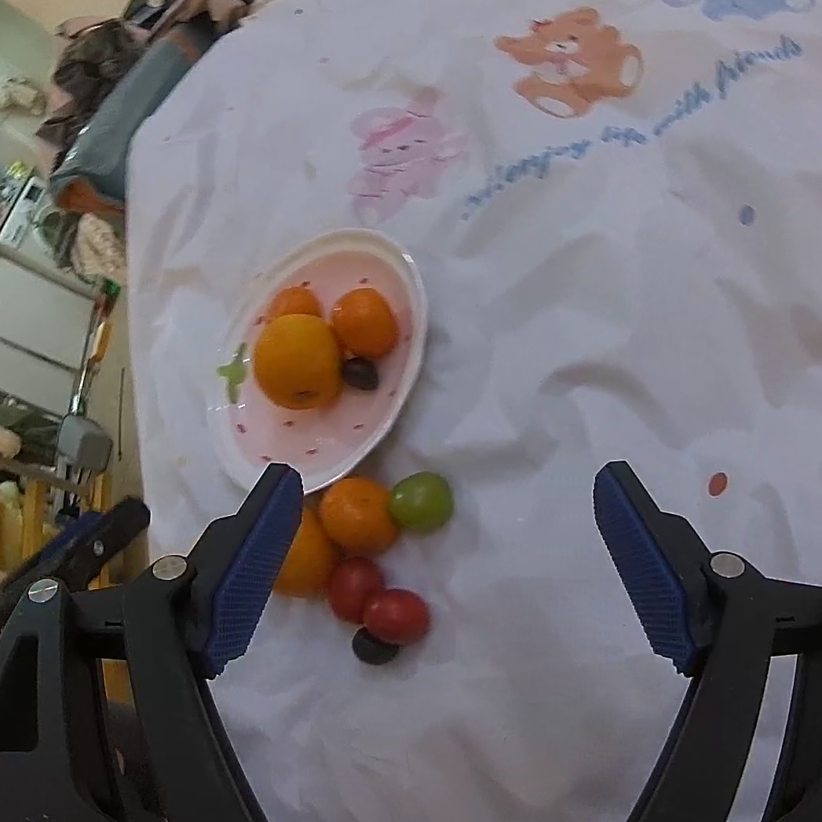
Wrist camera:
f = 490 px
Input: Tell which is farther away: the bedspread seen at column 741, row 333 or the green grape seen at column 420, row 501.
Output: green grape
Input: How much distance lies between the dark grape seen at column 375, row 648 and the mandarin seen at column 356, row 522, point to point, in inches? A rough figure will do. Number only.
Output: 3
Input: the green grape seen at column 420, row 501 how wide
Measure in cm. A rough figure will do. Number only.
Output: 3
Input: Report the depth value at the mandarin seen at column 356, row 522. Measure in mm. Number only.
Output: 238
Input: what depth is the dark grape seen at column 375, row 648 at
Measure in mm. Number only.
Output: 213
